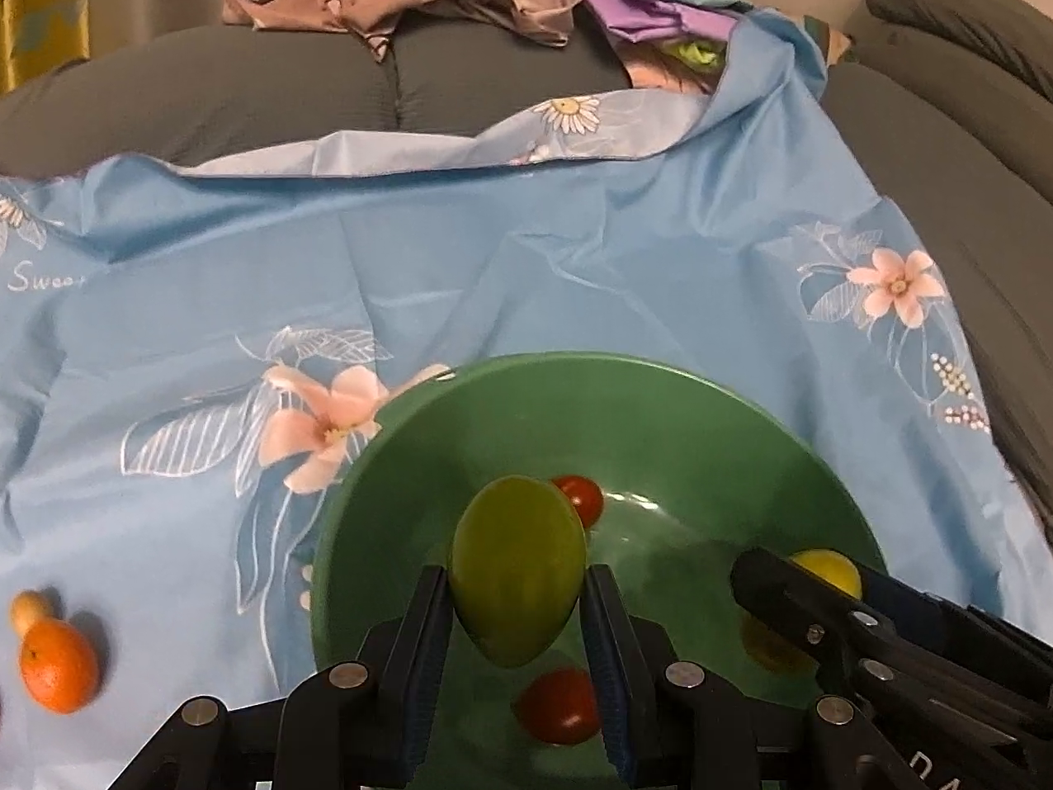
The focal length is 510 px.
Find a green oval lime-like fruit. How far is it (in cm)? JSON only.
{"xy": [521, 544], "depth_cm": 10.8}
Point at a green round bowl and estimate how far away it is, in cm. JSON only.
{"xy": [699, 476], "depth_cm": 23.3}
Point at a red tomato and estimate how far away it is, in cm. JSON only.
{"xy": [557, 707], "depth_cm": 16.8}
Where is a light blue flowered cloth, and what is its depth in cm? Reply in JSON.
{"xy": [126, 372], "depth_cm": 25.7}
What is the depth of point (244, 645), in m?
0.180
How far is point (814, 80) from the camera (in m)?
0.447
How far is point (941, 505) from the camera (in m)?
0.296
